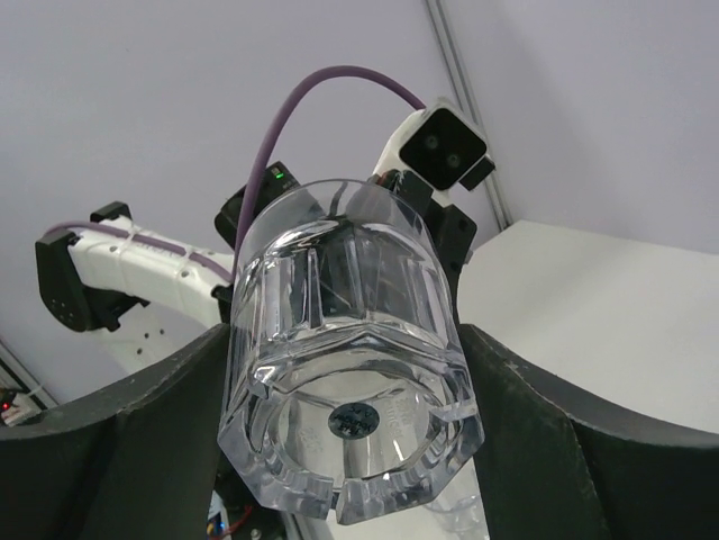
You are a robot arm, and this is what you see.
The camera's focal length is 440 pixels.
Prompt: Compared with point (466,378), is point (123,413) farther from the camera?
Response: no

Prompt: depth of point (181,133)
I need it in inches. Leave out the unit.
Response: 30.5

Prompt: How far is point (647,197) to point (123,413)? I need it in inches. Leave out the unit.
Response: 33.6

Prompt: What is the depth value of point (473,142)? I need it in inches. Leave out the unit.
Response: 10.4

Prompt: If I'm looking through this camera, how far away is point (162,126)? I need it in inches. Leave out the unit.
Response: 29.9

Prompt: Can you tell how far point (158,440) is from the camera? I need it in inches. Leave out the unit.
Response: 3.5

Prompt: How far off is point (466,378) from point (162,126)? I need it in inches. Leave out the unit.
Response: 31.4

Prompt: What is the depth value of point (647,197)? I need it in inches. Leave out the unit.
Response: 28.8

